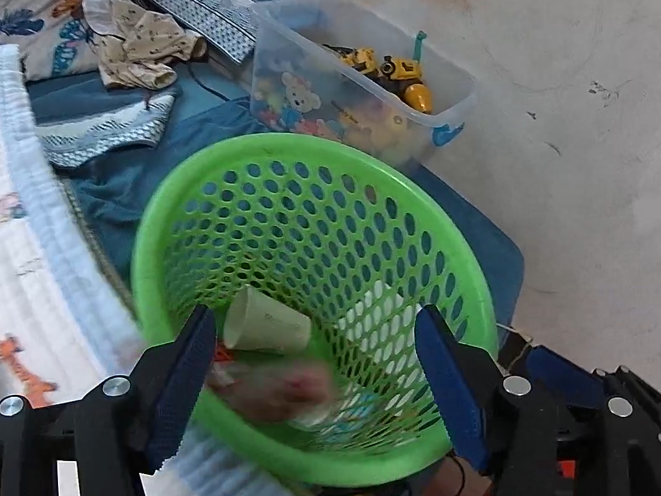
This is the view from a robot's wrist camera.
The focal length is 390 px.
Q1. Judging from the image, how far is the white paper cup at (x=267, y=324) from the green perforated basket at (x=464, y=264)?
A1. 21.9cm.

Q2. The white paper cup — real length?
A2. 10.3cm.

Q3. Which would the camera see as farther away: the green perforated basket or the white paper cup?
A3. The white paper cup.

